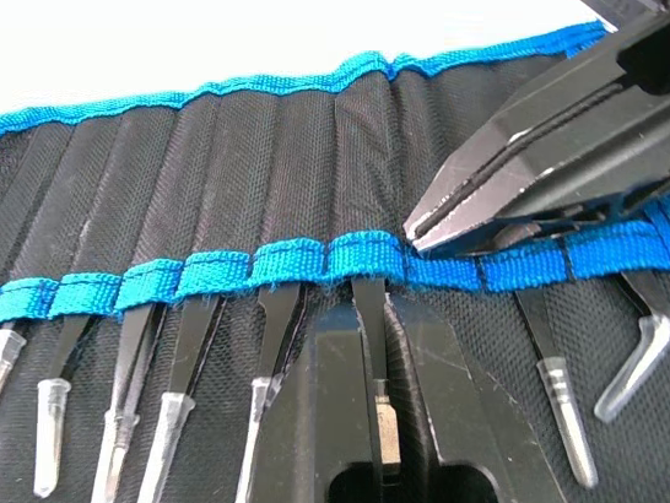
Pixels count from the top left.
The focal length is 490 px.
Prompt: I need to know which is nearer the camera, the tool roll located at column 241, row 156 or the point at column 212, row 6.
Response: The tool roll located at column 241, row 156.

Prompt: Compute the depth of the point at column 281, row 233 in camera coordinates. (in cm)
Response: 11.8 cm.

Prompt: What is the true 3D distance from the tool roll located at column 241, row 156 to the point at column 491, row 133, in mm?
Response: 68 mm.

